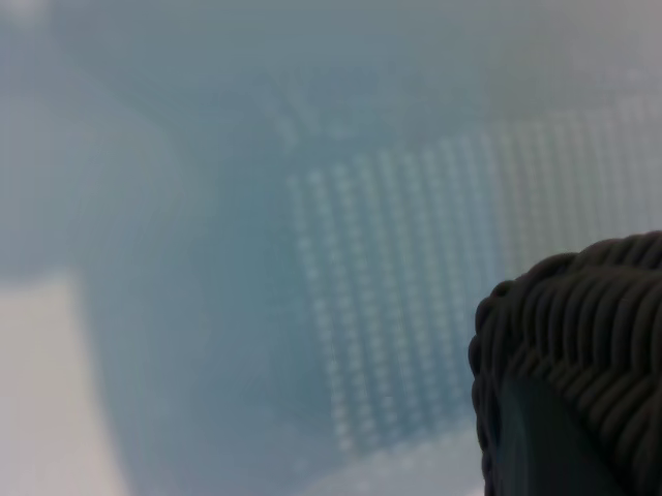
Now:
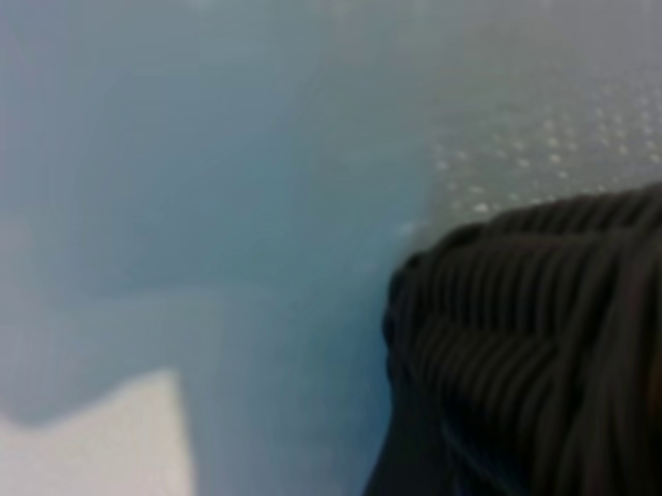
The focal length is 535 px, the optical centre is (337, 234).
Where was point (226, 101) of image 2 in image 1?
[289, 76]
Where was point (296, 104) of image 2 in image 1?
[325, 82]
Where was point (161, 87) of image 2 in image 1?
[258, 65]
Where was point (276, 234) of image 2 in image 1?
[312, 151]
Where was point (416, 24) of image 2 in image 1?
[392, 47]
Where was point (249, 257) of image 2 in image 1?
[297, 162]
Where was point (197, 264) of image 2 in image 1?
[270, 160]
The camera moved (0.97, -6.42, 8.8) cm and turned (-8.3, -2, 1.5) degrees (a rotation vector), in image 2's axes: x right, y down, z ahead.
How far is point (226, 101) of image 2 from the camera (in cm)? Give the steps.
Same point in image 1: (289, 76)
Lens distortion: small
Without the rotation = (289, 76) rotated by (8.3, 2, -1.5) degrees = (300, -11)
Disparity in y = -11 - 101 = -112 px
Pixels from centre = -11 - 234 = -245 px
Depth = (focal length * move down - pixels from centre * move ahead) / disparity = (535 * (-6.42) - (-245) * 8.8) / (-112) = (-3434.7 - (-2156)) / (-112) = -1278.7 / (-112) = 11.4 cm
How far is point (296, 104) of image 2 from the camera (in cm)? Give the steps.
Same point in image 1: (325, 82)
Lens distortion: small
Without the rotation = (325, 82) rotated by (8.3, 2, -1.5) degrees = (338, -6)
Disparity in y = -6 - 104 = -110 px
Pixels from centre = -6 - 234 = -240 px
Depth = (focal length * move down - pixels from centre * move ahead) / disparity = (535 * (-6.42) - (-240) * 8.8) / (-110) = (-3434.7 - (-2112)) / (-110) = -1322.7 / (-110) = 12.0 cm
